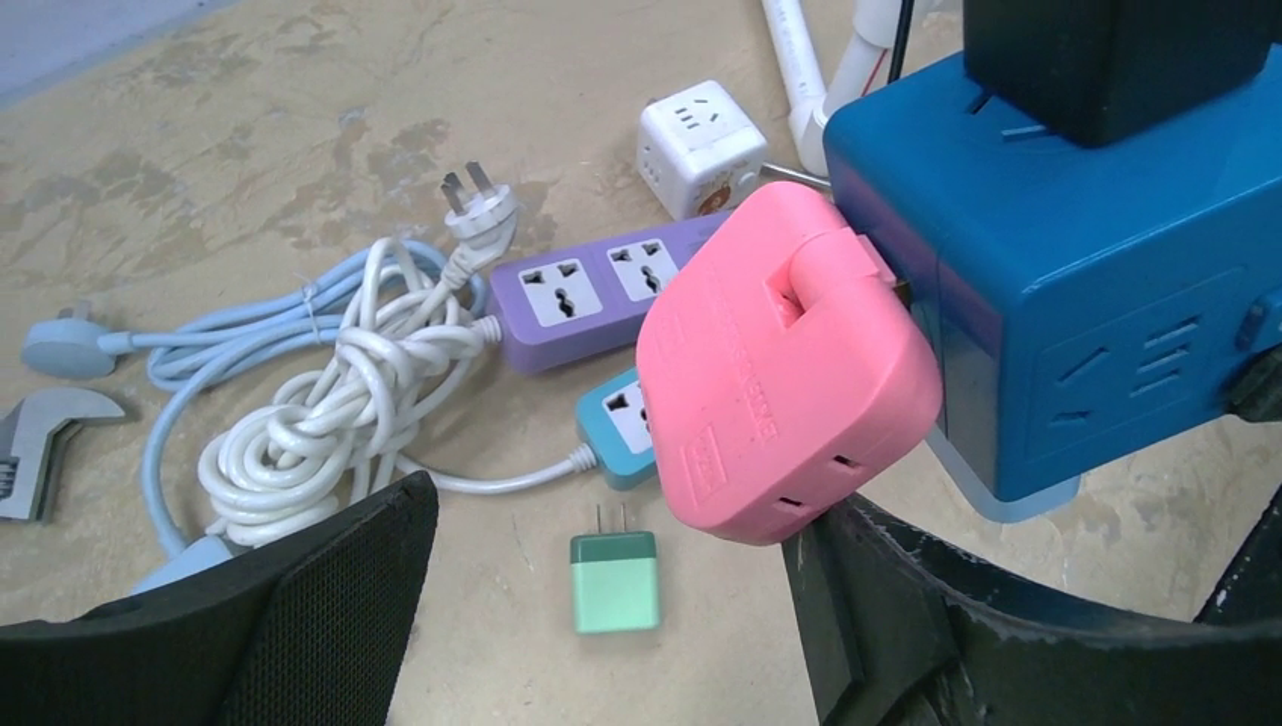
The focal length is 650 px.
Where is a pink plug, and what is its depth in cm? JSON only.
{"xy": [785, 359], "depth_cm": 11.1}
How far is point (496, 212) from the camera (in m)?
0.29
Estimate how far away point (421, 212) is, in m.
0.40
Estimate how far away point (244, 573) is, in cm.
8.5
